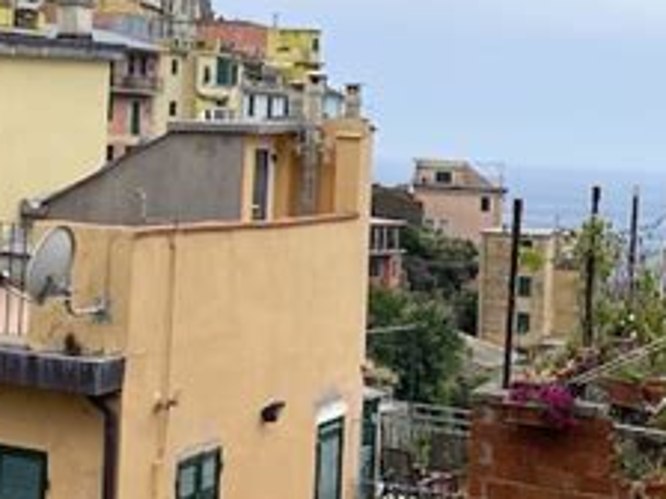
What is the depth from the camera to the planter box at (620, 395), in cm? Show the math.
Opposite edges: (601, 387), (643, 392)
Real size parallel to the image plane ≈ 31.2 cm
Size in the image = √((643 − 601)² + (392 − 387)²) = 42 px
Focal length ≈ 1400 px
Depth = focal length × real size ÷ size in the image = 1400 × 31.2 ÷ 42 = 1040.0 cm
